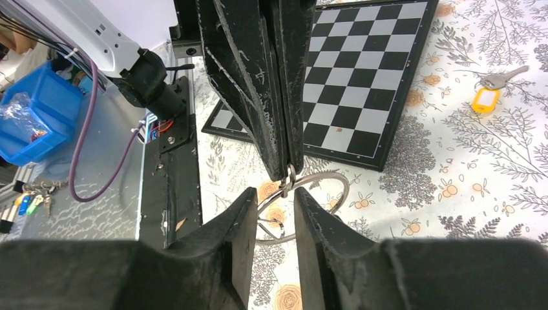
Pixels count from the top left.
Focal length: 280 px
With the camera unmoved, the horizontal direction the silver key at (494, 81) must move in to be centred is left.
To reach the horizontal middle of the picture, the yellow tag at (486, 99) must slide left.
